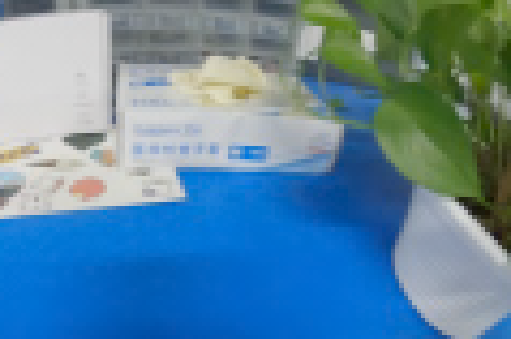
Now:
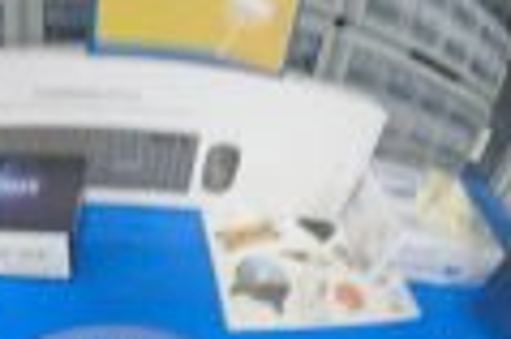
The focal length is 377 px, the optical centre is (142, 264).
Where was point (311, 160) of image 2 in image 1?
[48, 79]
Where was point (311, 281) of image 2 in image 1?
[49, 180]
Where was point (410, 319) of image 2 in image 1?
[169, 201]
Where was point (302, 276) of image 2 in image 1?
[41, 178]
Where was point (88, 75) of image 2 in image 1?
out of view
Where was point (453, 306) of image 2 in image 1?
[259, 191]
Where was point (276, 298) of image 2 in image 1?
[3, 197]
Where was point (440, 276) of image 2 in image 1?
[233, 159]
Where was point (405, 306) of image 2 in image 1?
[166, 190]
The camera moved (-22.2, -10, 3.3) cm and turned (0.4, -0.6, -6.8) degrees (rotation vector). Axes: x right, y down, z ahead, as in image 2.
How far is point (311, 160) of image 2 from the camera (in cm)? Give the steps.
Same point in image 1: (48, 79)
Lens distortion: too large to triangulate
Depth by eye: about 30.7 cm
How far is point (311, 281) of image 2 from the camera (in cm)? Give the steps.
Same point in image 1: (49, 180)
Lens distortion: too large to triangulate
Depth by eye: about 30.6 cm
